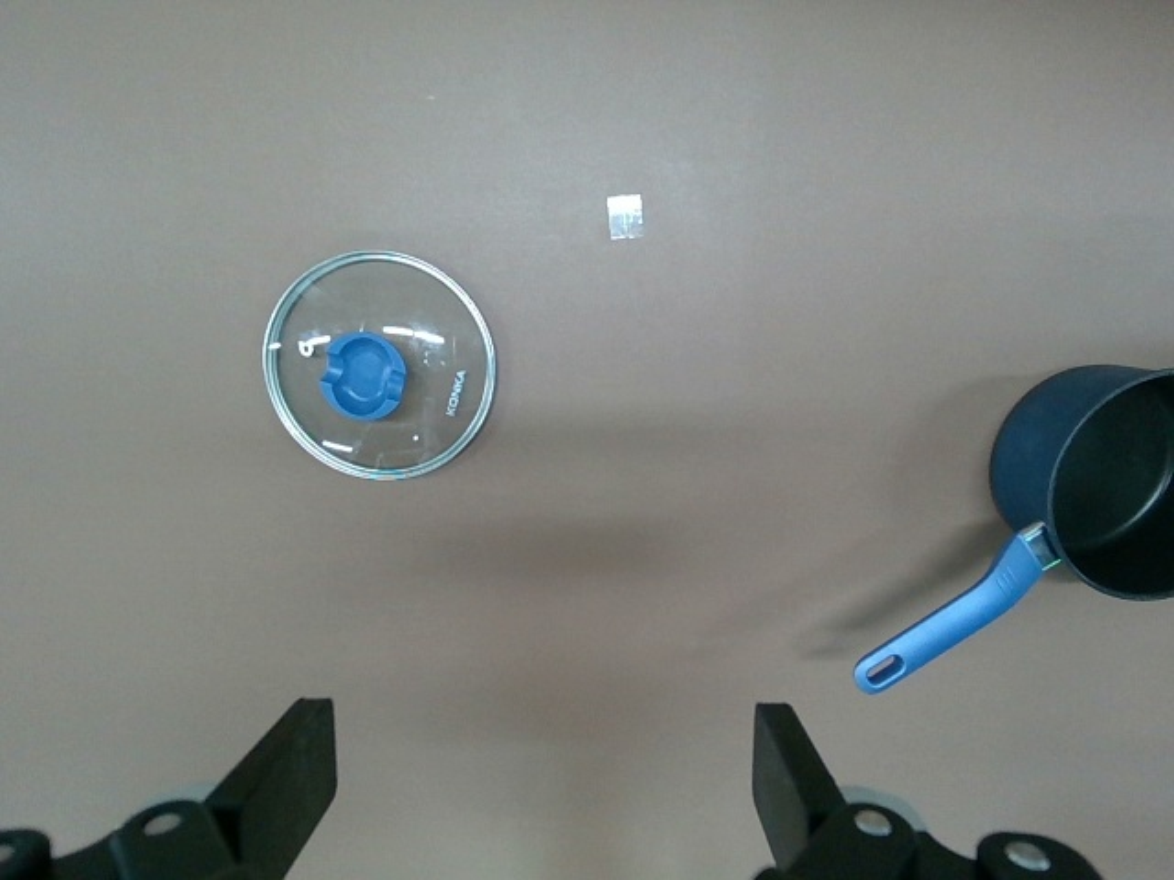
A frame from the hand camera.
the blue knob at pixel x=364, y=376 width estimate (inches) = 2.1
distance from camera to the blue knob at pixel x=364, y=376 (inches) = 19.5
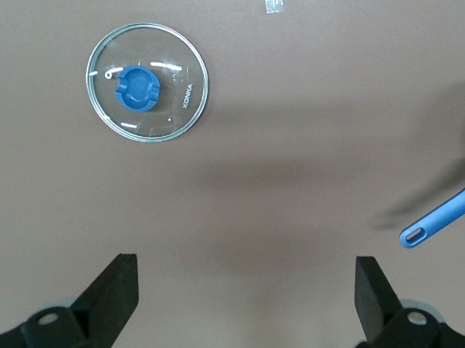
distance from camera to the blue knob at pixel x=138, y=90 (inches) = 19.3
